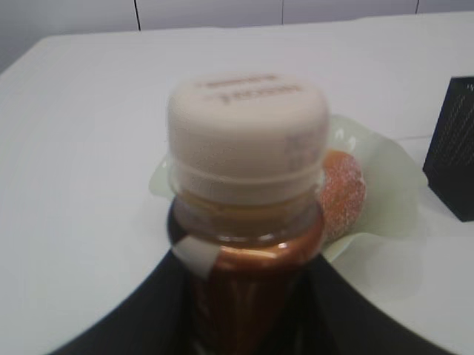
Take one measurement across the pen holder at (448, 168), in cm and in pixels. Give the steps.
True size ≈ 10.7 cm
Edges: (448, 87), (448, 207)
Size in the image = 207 − 87 = 120 px
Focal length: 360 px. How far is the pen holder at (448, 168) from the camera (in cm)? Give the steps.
Depth = focal length × true size / size in the image = 360 × 10.7 / 120 = 32.1 cm
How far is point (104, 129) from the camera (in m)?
0.492
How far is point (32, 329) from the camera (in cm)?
24.4
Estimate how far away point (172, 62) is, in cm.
72.1
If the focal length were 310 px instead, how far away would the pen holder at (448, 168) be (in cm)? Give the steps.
Depth = focal length × true size / size in the image = 310 × 10.7 / 120 = 27.6 cm
